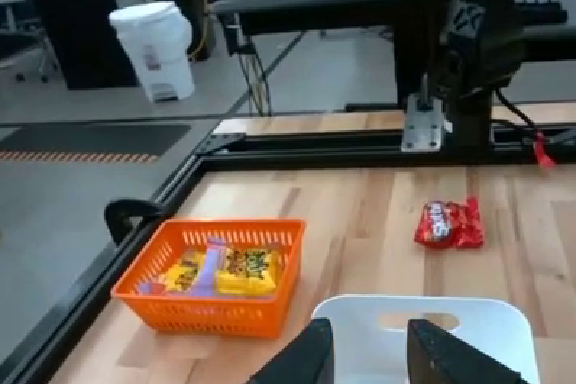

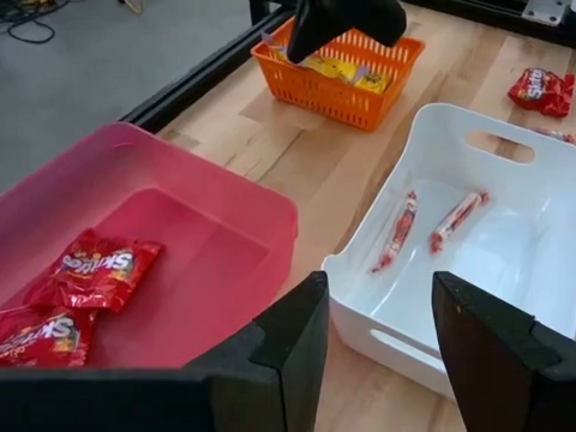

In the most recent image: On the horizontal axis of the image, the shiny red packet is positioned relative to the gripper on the right.
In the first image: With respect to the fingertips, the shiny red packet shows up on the right side of the frame.
